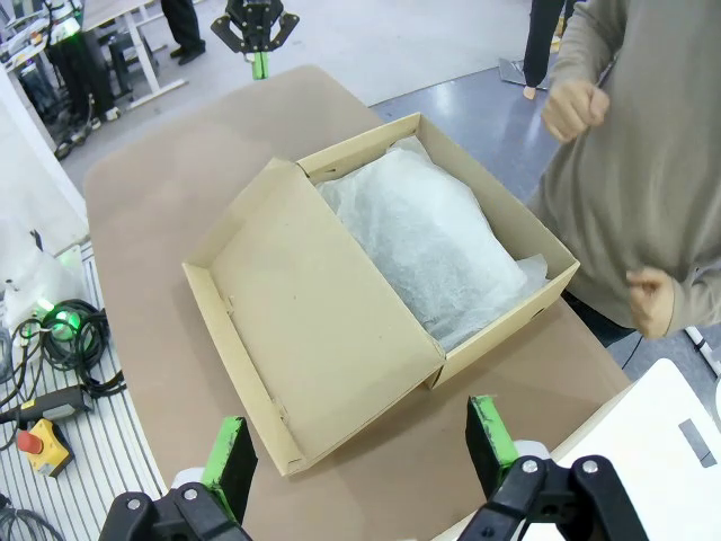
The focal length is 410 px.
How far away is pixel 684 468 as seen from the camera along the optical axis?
0.927 ft

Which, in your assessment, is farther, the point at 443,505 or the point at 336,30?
the point at 336,30

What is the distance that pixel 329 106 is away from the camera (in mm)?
762

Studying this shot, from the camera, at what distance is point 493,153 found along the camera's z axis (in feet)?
5.620

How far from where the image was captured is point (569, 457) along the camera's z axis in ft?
1.031

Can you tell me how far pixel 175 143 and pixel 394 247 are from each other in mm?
619

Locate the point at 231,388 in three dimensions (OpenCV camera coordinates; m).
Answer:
(-0.164, 0.140, 0.520)

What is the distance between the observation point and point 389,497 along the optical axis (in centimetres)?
42.3

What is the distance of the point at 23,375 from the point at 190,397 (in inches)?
16.71

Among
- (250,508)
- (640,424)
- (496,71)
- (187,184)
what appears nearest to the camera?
(640,424)

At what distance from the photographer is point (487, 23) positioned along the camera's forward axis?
225.3cm

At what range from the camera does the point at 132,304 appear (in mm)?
619

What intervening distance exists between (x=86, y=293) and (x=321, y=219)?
1.772 feet

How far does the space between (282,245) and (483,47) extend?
7.397 feet

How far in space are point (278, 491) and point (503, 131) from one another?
182.8 cm

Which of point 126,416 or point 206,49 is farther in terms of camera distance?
point 206,49

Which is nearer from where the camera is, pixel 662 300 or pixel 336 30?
pixel 662 300

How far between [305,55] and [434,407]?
2.393m

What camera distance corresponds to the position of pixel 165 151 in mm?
813

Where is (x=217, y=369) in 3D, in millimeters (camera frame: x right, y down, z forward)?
(-188, 118, 538)

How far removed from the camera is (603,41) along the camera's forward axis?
1.316 feet

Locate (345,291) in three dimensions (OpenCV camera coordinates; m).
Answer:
(-0.010, 0.009, 0.447)

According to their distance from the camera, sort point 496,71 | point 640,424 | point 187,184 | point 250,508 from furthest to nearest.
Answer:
point 496,71 > point 187,184 > point 250,508 > point 640,424
